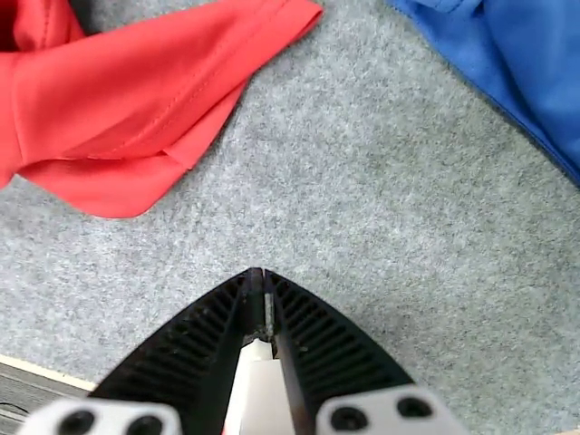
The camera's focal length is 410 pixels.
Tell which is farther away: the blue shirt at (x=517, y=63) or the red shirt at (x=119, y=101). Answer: the blue shirt
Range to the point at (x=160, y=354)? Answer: 0.092 meters
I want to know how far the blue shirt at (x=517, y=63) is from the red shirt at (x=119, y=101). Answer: 0.163 meters
